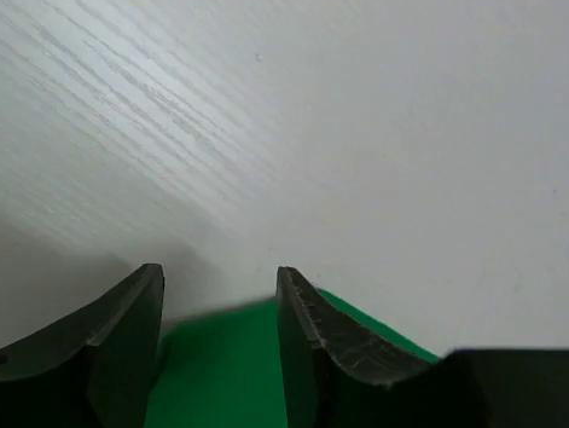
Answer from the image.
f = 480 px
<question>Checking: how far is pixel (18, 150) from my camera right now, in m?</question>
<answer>Around 0.141 metres.</answer>
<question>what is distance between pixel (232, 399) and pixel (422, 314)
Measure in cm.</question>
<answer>They're about 10.8 centimetres apart.</answer>
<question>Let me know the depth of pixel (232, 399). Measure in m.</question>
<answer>Roughly 0.195 metres from the viewpoint.</answer>
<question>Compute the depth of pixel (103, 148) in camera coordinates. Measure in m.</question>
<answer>Somewhere near 0.154 metres.</answer>
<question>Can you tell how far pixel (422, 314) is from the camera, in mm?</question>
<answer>Pixel (422, 314) sits about 247 millimetres away.</answer>
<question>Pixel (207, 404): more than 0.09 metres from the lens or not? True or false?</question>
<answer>true</answer>
